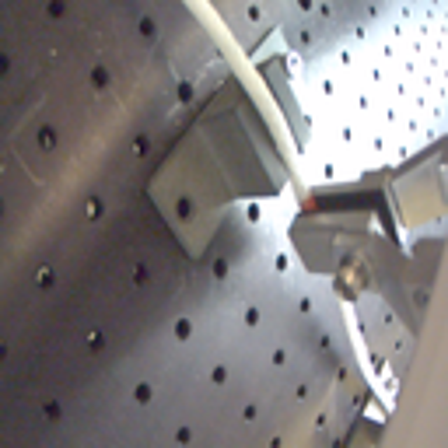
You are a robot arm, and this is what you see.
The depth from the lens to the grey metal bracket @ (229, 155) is 5.4 in.
